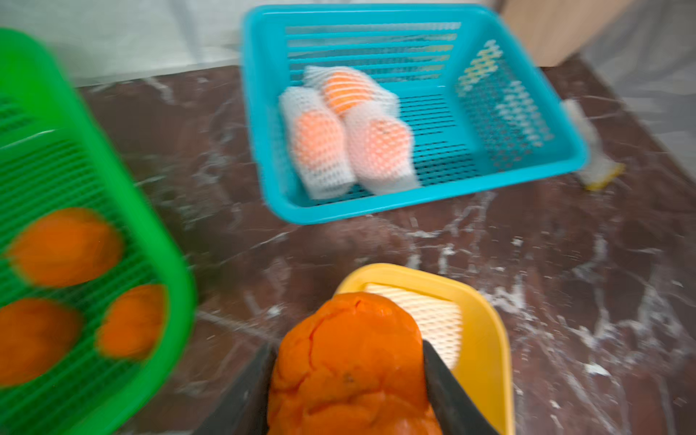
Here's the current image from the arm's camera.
Input: Could you estimate how far the green basket located at (169,263) is from the camera?
Output: 17.8 cm
Input: From the camera, how far is the spot at (314,50)?
Output: 33.1 cm
Input: Determine whether the spot at (197,85) or the spot at (191,265) is closer to the camera.
Output: the spot at (191,265)
Input: Of the spot at (626,318) and the spot at (496,392), which has the smaller depth?
Output: the spot at (496,392)
Input: What distance is the spot at (173,53) from the camera at?
Output: 38.0 cm
Input: Could you work out the distance between the spot at (173,53) and the green basket located at (169,263)?
Output: 36.6 cm
Input: Tell me the distance from the viewpoint to the spot at (205,199).
Output: 30.2 cm
Input: need distance the spot at (314,50) to the spot at (626,318)
Output: 52.9 cm
